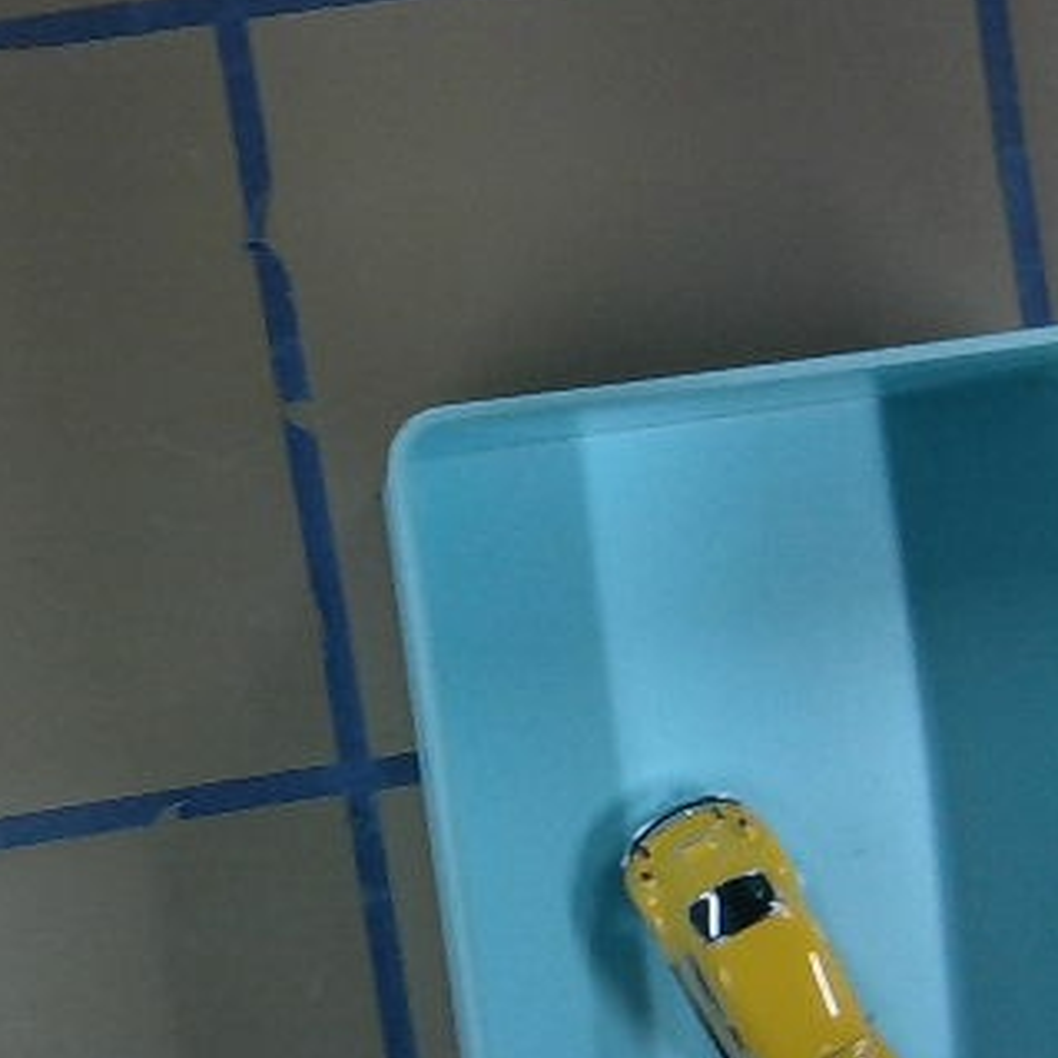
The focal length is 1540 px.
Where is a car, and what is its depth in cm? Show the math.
Position in the image: (711, 873)
Endpoints: (699, 1017), (830, 946)
Span in the image = sqrt((830 - 699)^2 + (1017 - 946)^2) = 149 px
Physical span: about 4.4 cm
Depth = focal length * physical span / span in the image = 1540 * 4.4 / 149 = 45.5 cm
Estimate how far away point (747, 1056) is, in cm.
46.0
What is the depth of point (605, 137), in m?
0.47
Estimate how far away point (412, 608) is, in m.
0.45
